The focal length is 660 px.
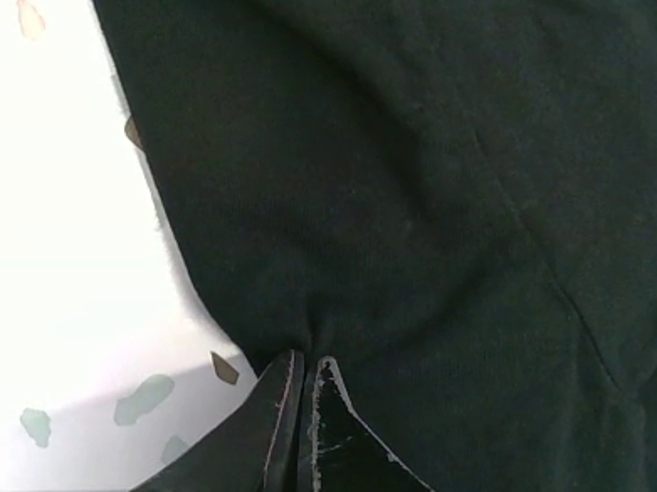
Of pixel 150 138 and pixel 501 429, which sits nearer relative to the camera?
pixel 150 138

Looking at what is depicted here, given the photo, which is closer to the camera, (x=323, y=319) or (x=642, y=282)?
(x=323, y=319)

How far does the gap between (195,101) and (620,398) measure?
0.475 feet

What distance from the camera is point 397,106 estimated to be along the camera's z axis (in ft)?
0.519

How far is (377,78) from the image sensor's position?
156 mm

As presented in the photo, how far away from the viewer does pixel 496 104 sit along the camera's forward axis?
0.174m

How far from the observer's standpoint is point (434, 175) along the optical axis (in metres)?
0.163

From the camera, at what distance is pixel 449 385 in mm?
163

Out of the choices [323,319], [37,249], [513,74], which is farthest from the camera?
[513,74]

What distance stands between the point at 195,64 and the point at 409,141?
0.053 m

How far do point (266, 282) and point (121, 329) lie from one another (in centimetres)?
3.3

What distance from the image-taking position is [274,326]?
149mm

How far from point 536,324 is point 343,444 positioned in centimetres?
9.7

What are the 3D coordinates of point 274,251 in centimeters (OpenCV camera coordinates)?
(-1.2, 0.1, 15.0)

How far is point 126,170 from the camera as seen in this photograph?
0.455 feet

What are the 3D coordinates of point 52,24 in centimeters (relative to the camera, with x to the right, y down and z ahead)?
(-5.5, -4.4, 13.2)

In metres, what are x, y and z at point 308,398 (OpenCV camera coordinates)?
(-0.003, 0.027, 0.113)

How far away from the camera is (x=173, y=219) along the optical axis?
14.2cm

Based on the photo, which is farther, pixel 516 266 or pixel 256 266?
pixel 516 266

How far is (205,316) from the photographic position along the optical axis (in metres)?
0.146

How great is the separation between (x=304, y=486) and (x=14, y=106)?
97 mm

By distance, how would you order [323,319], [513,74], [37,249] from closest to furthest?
[37,249] → [323,319] → [513,74]

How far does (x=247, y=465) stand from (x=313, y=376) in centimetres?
4.3
